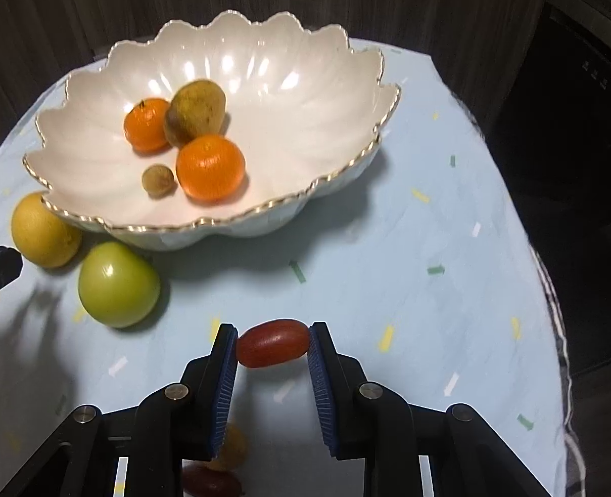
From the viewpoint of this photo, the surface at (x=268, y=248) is 19.5 cm away.
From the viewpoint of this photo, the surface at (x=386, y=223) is 20.8 cm away.
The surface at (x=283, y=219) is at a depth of 15.5 cm.
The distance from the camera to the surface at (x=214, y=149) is 18.2 cm.
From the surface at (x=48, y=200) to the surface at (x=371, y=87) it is 22.6 cm.
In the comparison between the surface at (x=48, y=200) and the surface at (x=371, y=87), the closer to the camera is the surface at (x=48, y=200).
